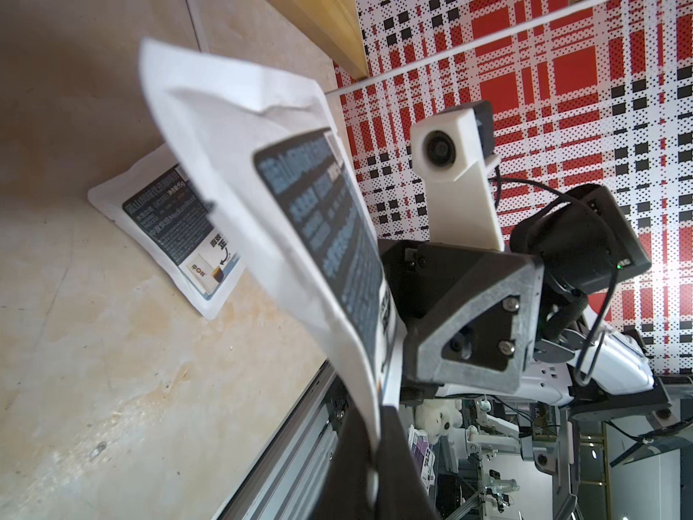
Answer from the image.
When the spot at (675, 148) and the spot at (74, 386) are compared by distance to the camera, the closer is the spot at (74, 386).
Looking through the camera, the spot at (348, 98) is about 0.705 m away.
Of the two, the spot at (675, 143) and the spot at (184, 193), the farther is the spot at (675, 143).
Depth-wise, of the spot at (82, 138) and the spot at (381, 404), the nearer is the spot at (381, 404).
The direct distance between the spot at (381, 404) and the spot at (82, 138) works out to 0.244 m.
